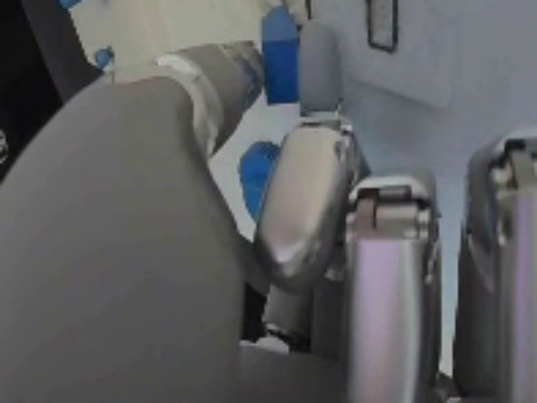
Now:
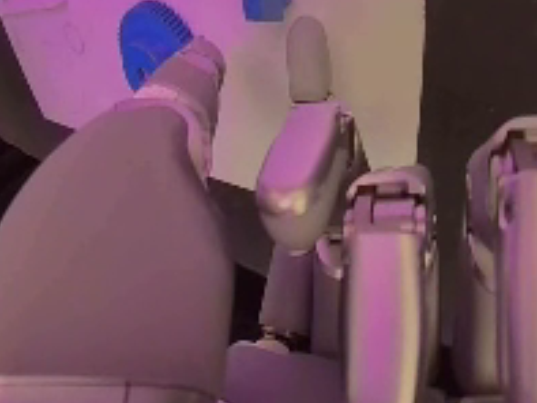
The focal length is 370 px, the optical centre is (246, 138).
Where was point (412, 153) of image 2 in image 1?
hidden
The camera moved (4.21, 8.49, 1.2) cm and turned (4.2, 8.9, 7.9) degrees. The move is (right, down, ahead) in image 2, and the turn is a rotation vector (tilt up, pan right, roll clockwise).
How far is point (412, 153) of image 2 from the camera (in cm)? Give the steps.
Match in image 1: hidden, so can't triangulate
Estimated depth ≈ 16.4 cm
